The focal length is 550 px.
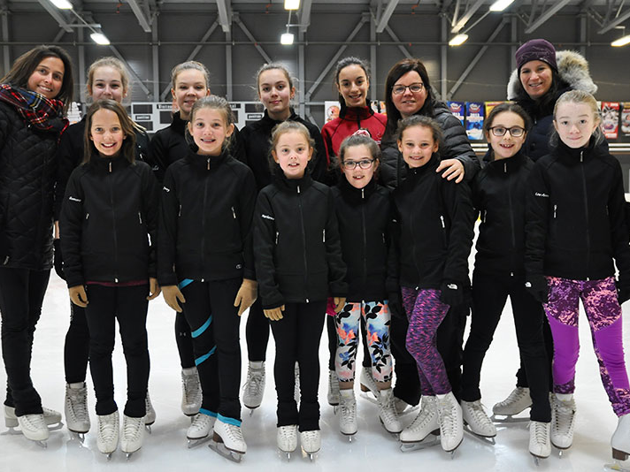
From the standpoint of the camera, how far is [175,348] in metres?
3.54

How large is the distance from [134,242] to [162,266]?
14 cm

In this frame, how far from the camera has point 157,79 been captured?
13070 mm

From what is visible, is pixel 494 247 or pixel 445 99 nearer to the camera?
pixel 494 247

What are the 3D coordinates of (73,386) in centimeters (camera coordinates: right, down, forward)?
(-99, 62, 228)

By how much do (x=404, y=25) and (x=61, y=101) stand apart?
1250cm

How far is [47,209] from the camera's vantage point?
2.20 meters

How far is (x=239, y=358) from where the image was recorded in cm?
213

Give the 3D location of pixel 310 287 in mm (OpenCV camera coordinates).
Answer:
(-18, 190, 2035)

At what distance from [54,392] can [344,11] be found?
12.5m

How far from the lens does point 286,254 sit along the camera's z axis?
2.05 metres

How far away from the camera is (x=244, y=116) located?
40.1ft

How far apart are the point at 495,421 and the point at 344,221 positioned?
43.0 inches

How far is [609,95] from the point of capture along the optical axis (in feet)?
43.5

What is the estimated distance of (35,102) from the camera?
215cm

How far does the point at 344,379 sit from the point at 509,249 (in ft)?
2.71

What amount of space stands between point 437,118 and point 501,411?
129cm

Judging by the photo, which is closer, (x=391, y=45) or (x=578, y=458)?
(x=578, y=458)

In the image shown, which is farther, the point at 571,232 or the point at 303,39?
the point at 303,39

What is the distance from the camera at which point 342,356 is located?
88.3 inches

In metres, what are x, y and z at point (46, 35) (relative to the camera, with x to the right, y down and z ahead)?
(-6.34, -4.74, 13.13)
